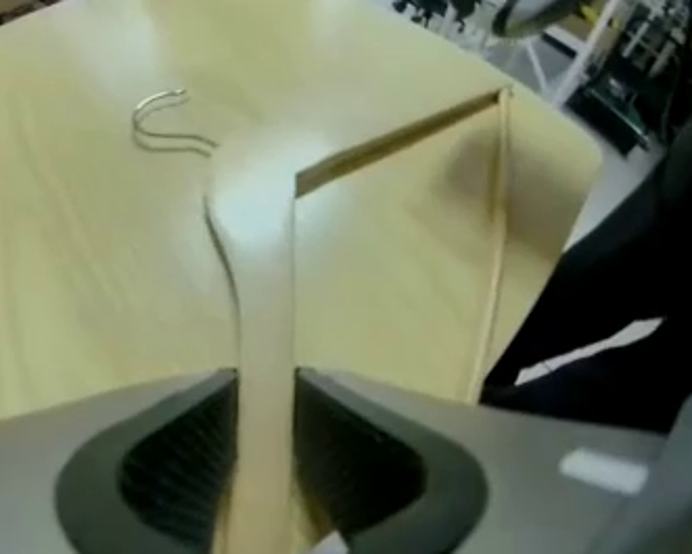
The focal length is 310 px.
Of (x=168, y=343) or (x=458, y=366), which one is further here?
(x=458, y=366)

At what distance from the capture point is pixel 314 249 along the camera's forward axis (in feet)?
0.490

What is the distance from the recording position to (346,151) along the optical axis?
0.175m

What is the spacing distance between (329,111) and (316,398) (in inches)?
6.59

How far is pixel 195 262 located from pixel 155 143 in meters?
0.089

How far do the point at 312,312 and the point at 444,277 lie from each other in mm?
68

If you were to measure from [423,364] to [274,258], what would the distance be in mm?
82

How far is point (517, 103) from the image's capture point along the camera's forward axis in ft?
0.836

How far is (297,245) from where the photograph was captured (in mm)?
148

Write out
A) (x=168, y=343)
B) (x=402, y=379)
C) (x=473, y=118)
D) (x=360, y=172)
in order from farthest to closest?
(x=473, y=118) → (x=360, y=172) → (x=402, y=379) → (x=168, y=343)

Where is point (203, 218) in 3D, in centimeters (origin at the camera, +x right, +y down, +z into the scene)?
(-6.6, -2.7, 13.7)

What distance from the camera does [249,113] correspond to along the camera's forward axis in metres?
0.172

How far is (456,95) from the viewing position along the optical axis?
0.767 ft

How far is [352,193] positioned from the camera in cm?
16.5

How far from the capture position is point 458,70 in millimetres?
261

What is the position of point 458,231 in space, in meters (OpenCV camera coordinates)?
(0.061, -0.023, 0.172)

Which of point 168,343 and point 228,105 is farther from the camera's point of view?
point 228,105

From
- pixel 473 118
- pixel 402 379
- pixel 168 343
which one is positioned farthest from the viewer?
pixel 473 118

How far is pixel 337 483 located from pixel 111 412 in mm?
70

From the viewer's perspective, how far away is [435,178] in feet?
0.599

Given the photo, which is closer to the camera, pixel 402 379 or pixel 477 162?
pixel 402 379

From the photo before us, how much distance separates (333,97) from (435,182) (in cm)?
9.1

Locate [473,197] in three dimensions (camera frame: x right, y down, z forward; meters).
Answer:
(0.075, -0.044, 0.183)
